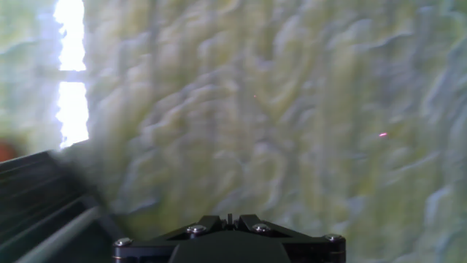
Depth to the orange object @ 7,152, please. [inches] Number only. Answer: 18
